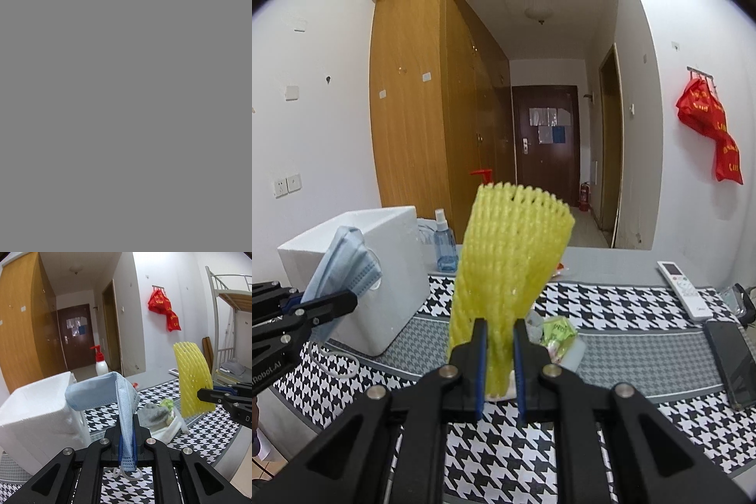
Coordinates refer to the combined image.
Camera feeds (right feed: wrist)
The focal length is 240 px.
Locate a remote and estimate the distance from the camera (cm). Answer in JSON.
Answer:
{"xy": [683, 290], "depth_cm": 32.6}

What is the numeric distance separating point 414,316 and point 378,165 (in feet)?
4.99

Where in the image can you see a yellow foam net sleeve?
(510, 256)

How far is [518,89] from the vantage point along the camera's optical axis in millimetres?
3111

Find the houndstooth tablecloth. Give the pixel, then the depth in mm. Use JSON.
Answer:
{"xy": [633, 306], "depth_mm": 335}

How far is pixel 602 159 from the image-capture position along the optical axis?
8.088 feet

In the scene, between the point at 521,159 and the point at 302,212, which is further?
the point at 521,159

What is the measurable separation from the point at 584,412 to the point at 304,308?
167 mm

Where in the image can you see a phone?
(735, 368)

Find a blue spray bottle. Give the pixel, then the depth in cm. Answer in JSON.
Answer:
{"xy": [443, 248], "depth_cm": 45.9}

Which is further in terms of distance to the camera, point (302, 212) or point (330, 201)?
point (330, 201)

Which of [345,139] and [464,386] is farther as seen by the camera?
[345,139]

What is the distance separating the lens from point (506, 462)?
0.15m

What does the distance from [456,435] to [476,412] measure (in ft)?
0.57

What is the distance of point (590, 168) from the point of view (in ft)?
10.91

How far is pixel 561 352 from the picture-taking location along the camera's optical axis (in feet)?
0.81

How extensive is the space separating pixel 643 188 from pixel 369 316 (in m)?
1.60

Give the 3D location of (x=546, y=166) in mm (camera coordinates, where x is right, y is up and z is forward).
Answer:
(681, 1360, 3569)

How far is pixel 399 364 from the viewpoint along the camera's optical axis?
0.850ft

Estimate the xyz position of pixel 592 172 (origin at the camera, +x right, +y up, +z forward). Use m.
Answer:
(1.295, 1.159, 3.167)

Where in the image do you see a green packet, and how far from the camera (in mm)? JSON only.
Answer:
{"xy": [560, 329], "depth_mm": 250}

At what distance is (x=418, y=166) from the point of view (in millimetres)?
1408

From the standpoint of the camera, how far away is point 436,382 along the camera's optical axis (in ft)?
0.22
